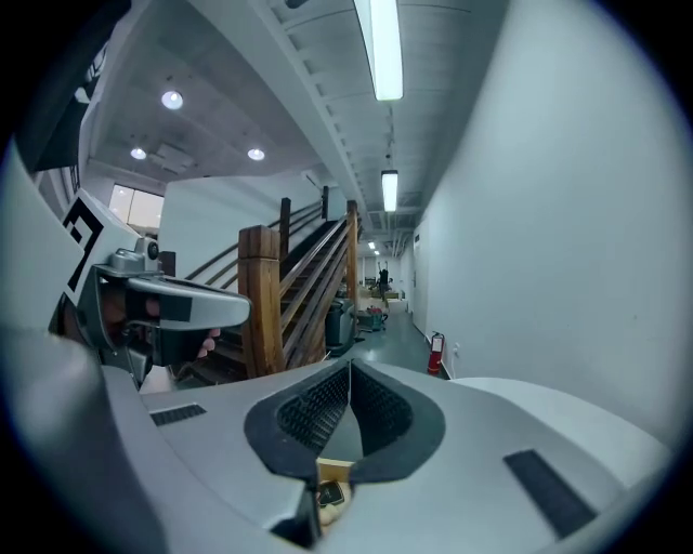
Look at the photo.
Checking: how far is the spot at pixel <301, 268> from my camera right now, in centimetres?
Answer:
119.3 centimetres or so.
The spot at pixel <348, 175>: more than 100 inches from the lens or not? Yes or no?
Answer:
no
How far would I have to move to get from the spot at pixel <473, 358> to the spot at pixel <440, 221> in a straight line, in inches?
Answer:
The distance is about 64.3 inches.
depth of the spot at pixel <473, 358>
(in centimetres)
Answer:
Depth: 97.1 centimetres.
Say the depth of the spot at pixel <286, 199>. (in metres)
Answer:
Roughly 3.188 metres.
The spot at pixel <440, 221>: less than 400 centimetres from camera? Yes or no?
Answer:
yes
